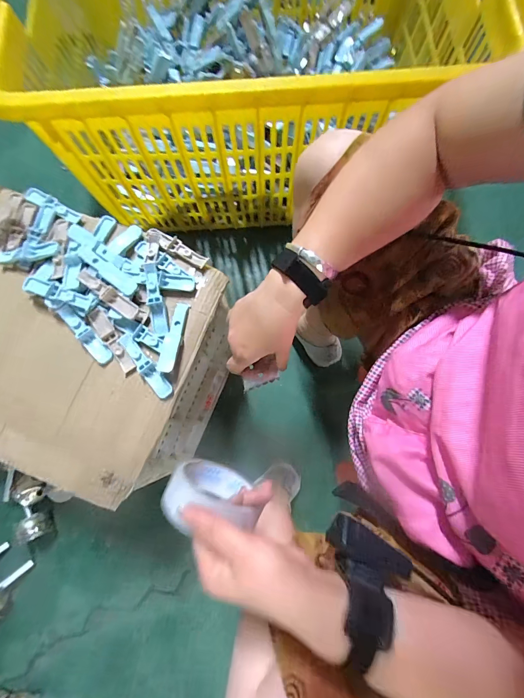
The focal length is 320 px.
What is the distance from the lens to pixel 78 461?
16.33 inches

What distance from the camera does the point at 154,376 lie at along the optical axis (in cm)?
42.1

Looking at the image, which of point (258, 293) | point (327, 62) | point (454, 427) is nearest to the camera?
point (454, 427)

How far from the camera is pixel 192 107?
1.455 ft

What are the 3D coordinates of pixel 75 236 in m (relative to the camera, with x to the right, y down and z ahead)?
(-0.264, -0.160, 0.457)

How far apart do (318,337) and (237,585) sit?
48.7 centimetres

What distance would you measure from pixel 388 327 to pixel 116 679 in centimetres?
84.2

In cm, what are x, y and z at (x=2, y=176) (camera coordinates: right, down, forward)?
(-74.6, -49.7, 92.4)

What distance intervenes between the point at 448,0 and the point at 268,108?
1.890 feet

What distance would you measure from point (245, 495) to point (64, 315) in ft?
1.129

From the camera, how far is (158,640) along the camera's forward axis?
0.637 metres

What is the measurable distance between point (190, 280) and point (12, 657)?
32.54 inches

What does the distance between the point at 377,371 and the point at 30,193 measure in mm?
583

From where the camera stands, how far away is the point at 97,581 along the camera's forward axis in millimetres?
659

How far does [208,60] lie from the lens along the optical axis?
27.36 inches

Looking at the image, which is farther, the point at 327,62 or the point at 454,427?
the point at 327,62

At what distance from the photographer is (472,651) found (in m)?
0.226

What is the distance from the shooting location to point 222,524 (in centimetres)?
25.4

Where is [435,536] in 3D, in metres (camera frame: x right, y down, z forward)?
(0.162, 0.175, 0.300)

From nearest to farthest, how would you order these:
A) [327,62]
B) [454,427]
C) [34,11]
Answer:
[454,427]
[34,11]
[327,62]

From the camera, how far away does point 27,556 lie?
66.4 cm

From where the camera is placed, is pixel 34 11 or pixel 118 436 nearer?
pixel 118 436

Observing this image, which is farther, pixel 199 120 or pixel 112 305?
pixel 199 120
